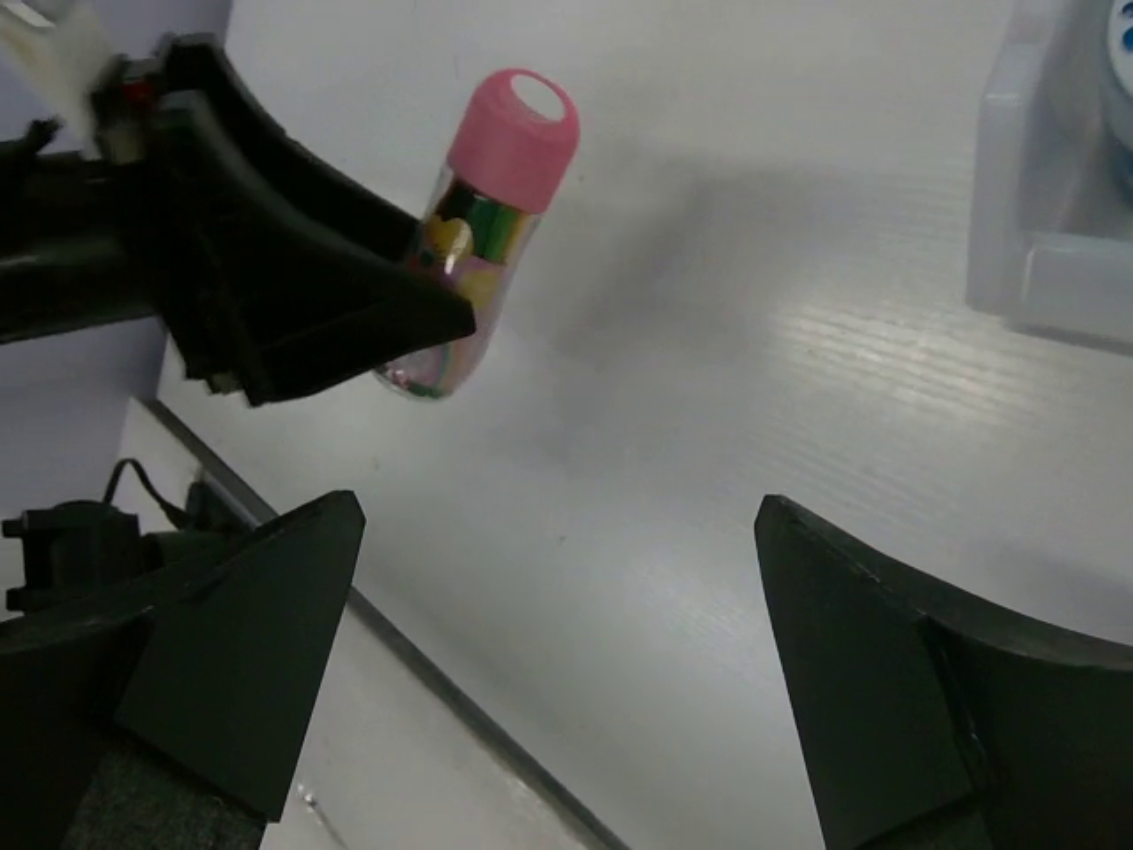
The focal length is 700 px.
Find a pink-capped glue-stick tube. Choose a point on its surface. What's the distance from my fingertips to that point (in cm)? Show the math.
Where the fingertips would meet: at (554, 509), depth ≈ 14.9 cm
Pink-capped glue-stick tube: at (514, 149), depth ≈ 24.5 cm
Ahead = object depth - fingertip depth = 24.5 - 14.9 = 9.6 cm
Right of the fingertips ≈ -1.8 cm
Down from the fingertips ≈ -11.5 cm
Total distance = √(ahead² + right² + down²) = √(9.6² + (-1.8)² + (-11.5)²) = 15.1 cm
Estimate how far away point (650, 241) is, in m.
0.317
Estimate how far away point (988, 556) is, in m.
0.221
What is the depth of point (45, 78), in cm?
17.8
